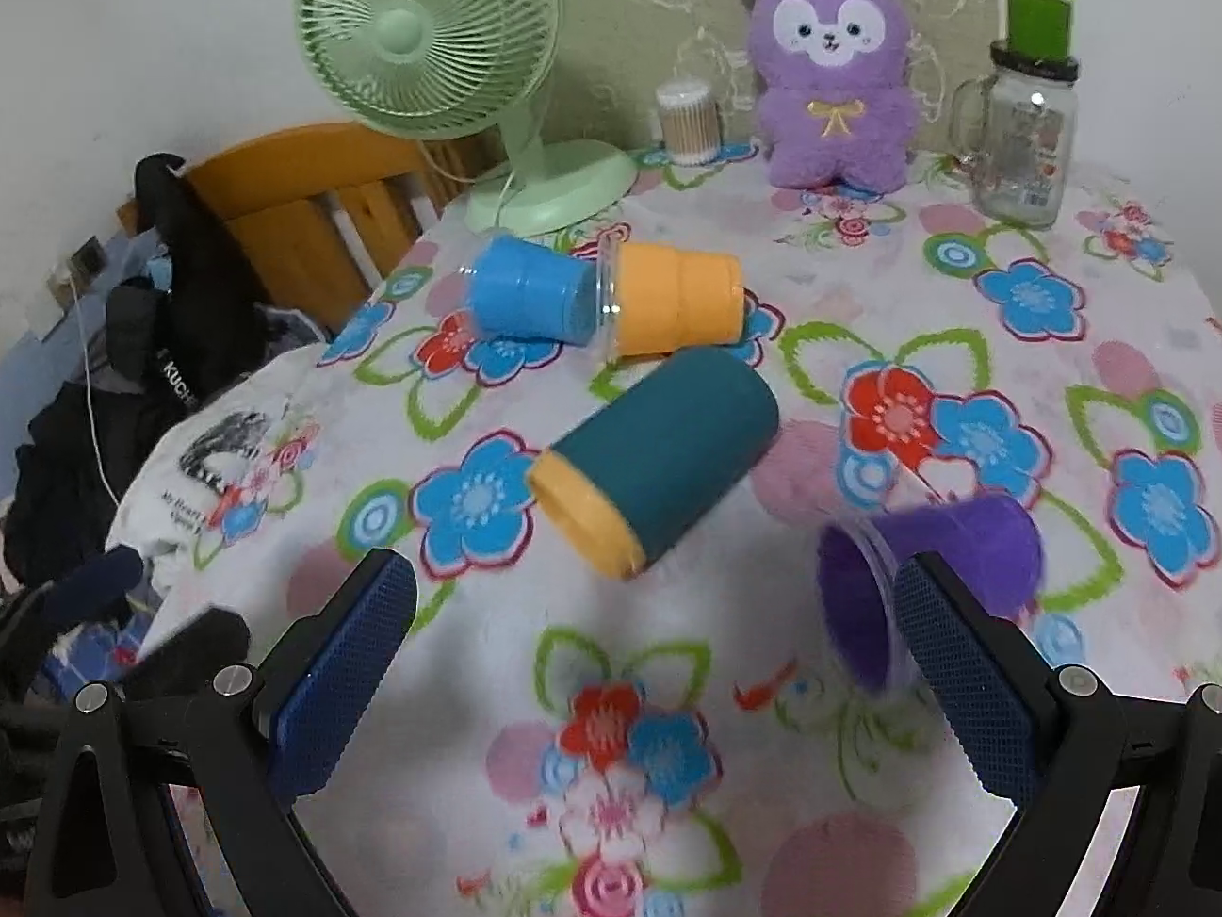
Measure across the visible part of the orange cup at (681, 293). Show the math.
Physical span ~ 7.8 cm
Edges: (601, 297), (743, 290)
Apparent span = sqrt((743 - 601)**2 + (297 - 290)**2) = 142 px
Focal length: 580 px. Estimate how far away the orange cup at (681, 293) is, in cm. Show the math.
Distance from the camera = focal length * physical span / apparent span = 580 * 7.8 / 142 = 31.9 cm
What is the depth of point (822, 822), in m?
0.165
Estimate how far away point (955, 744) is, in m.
0.173
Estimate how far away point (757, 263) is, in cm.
40.3
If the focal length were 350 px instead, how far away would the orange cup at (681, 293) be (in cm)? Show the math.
Distance from the camera = focal length * physical span / apparent span = 350 * 7.8 / 142 = 19.2 cm
